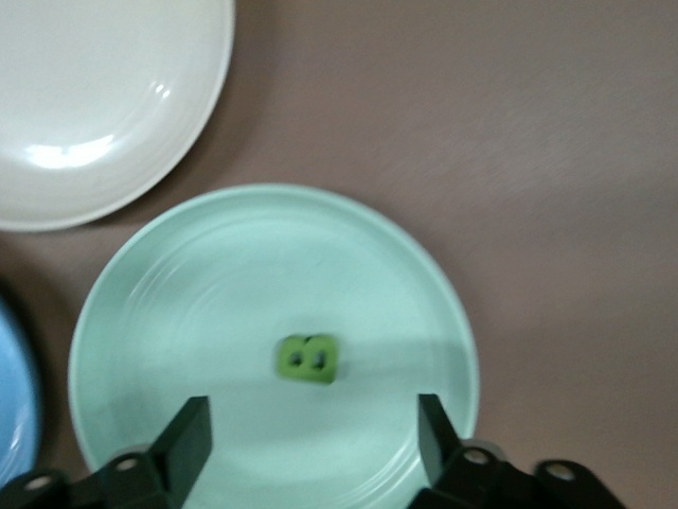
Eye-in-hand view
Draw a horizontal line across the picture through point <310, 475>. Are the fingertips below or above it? above
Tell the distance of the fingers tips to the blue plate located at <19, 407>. 17.0 cm
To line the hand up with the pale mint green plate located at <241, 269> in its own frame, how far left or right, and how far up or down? left by 4.2 cm and up by 4.6 cm
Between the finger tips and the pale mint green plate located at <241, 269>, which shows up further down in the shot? the finger tips
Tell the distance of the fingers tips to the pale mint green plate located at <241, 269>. 8.7 cm
